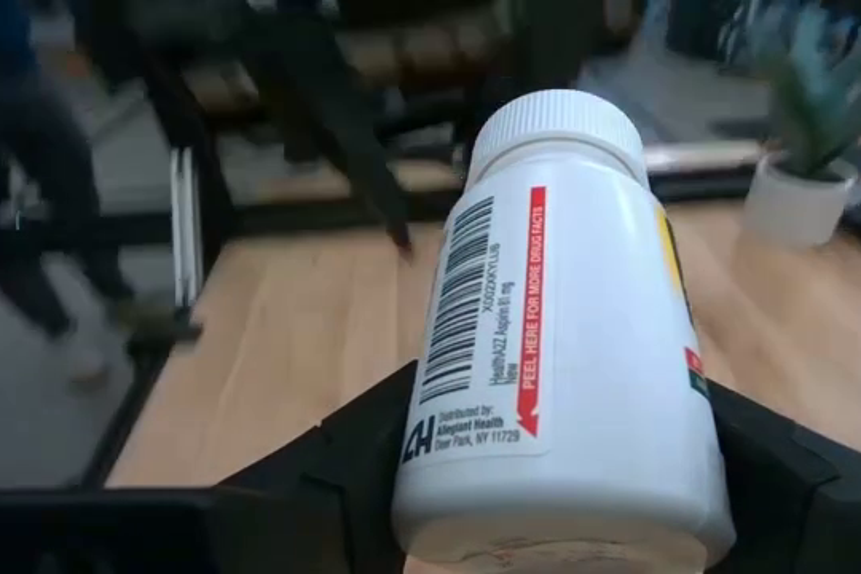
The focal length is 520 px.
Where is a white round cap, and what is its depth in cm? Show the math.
Pixel: (555, 114)
Edges: (479, 135), (640, 137)
Span in the image = √((640 − 479)² + (137 − 135)²) = 161 px
True span ≈ 3.5 cm
Distance from the camera = focal length × true span / span in the image = 520 × 3.5 / 161 = 11.3 cm
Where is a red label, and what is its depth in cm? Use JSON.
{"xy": [538, 200], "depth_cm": 9.0}
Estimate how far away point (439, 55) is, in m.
0.195
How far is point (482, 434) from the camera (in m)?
0.066
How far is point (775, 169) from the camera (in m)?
0.585
